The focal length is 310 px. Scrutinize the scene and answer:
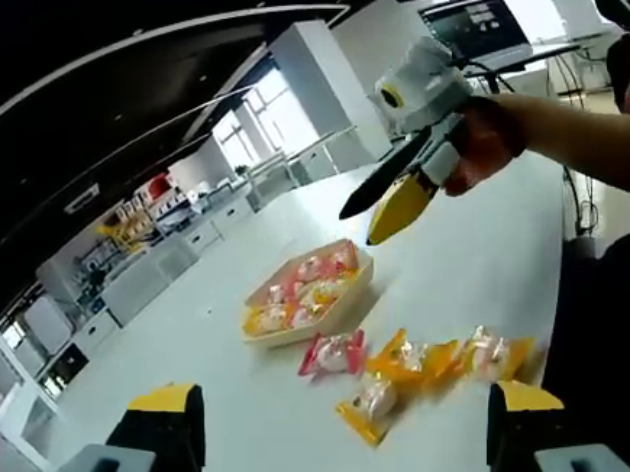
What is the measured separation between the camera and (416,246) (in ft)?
1.34

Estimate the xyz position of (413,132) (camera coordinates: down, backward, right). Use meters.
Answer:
(-0.108, -0.293, 0.100)

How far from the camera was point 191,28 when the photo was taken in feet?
8.82

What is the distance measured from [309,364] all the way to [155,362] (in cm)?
42.7

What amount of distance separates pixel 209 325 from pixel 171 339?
134 millimetres

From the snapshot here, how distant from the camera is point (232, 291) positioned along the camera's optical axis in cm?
65.0

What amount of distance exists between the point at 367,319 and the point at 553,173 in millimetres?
362

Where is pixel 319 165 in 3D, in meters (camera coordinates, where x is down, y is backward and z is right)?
(-0.816, -3.505, 0.043)

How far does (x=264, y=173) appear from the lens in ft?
9.96

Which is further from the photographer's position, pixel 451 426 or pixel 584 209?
pixel 584 209

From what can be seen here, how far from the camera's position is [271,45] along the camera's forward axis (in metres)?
4.15

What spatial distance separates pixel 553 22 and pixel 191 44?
450.5 centimetres

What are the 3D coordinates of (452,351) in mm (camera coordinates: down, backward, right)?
(90, -209, 105)

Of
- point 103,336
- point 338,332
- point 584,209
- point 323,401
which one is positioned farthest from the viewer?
point 103,336

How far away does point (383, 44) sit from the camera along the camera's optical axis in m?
4.07

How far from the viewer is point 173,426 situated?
0.07 meters

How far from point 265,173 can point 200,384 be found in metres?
2.80

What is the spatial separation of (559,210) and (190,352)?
0.61 m

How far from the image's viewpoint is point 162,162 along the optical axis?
592.0 centimetres

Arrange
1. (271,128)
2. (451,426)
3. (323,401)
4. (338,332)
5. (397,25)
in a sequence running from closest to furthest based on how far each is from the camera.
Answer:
1. (451,426)
2. (323,401)
3. (338,332)
4. (397,25)
5. (271,128)

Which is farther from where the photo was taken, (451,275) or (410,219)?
(451,275)

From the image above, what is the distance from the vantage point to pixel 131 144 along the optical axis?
476.3 centimetres

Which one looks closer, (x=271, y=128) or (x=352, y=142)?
(x=352, y=142)
